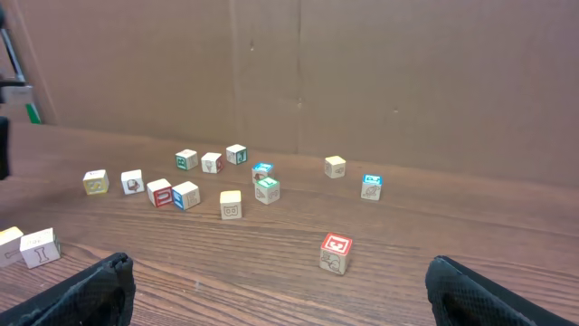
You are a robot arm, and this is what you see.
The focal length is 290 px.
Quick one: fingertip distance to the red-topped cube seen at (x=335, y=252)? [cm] 24.6
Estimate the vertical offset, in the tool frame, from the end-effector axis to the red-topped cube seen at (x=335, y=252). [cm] 15.5 down
